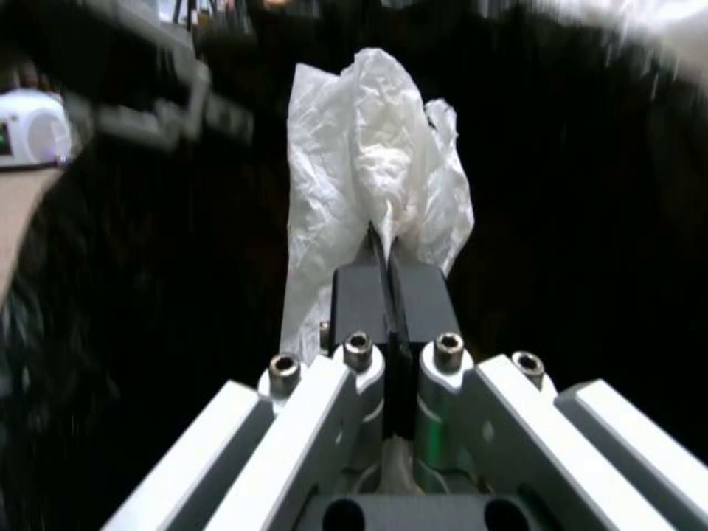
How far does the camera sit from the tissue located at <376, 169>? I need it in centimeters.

Roughly 12.2 centimeters from the viewpoint.

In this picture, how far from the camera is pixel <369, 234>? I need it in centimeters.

Roughly 12.4 centimeters.

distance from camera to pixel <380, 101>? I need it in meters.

It's roughly 0.128 meters from the lens.

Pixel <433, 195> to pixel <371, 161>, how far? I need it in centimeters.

Estimated: 2.5 centimeters.

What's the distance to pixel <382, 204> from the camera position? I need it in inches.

The depth is 4.7 inches.

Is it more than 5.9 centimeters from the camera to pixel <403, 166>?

yes

